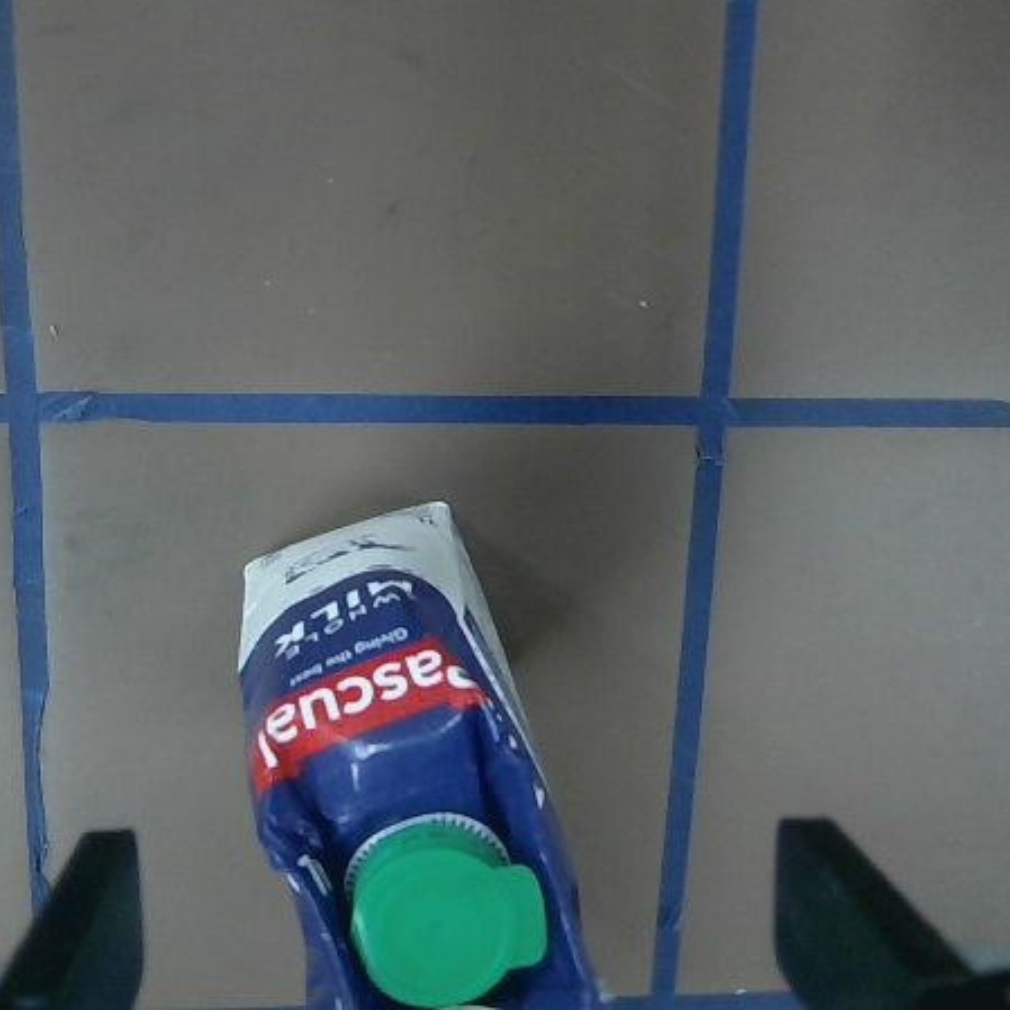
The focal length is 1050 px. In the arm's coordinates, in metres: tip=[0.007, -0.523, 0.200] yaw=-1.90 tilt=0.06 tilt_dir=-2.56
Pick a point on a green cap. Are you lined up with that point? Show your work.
Green cap: at (437, 921)
Spot straight below the gripper: (426, 746)
Offset right in the image ≈ 0.001 m
Offset up in the image ≈ -0.026 m
Image right, in the arm's axes = (cos(yaw), sin(yaw)) = (cos(-1.90), sin(-1.90)) = (-0.323, -0.946)
Image up, in the arm's axes = (-sin(yaw), cos(yaw)) = (0.946, -0.323)
Move = offset right × image right + offset up × image up = 0.001 × (-0.323, -0.946) + (-0.026) × (0.946, -0.323) = (-0.025, 0.007) m
Goal = tip + move = (0.007, -0.523) + (-0.025, 0.007) = (-0.018, -0.516) m
Length of the move = √((-0.025)² + 0.007²) = 0.026 m
Lined up (within 0.02 m)? 0.026 ≥ 0.02, so no
